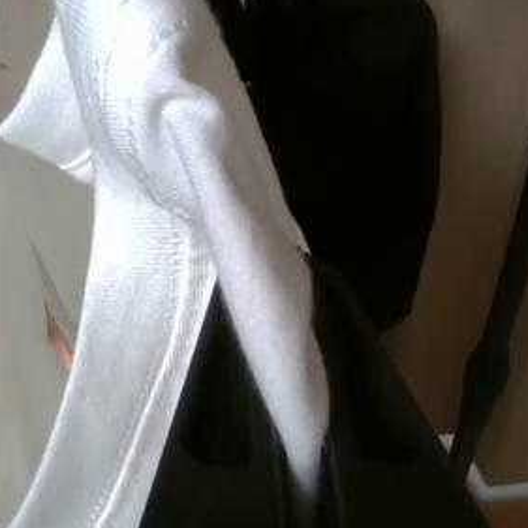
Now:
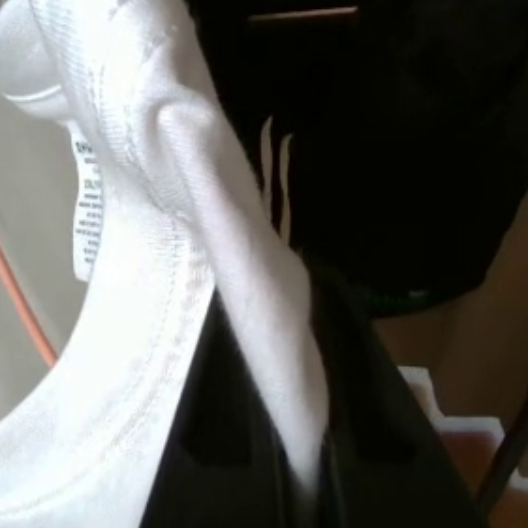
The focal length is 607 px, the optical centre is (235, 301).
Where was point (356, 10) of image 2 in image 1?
[252, 83]
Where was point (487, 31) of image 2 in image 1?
[372, 88]
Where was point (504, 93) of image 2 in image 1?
[397, 140]
